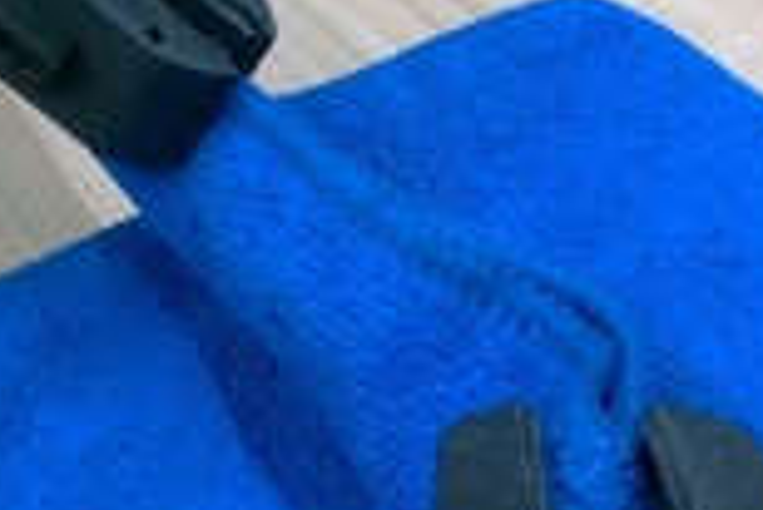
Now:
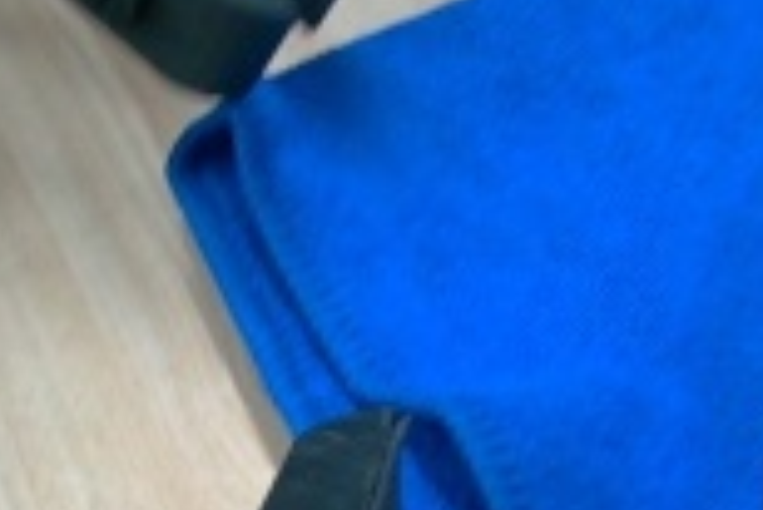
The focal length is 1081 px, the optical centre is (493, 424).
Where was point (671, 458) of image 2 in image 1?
out of view
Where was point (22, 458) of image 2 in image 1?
out of view
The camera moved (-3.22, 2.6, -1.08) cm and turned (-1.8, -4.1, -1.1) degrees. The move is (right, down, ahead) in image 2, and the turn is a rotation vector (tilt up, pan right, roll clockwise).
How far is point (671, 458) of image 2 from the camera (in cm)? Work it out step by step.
Same point in image 1: out of view, so can't triangulate
Depth ~ 14.9 cm
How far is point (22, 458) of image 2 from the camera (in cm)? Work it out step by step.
Same point in image 1: out of view, so can't triangulate
Depth ~ 18.6 cm
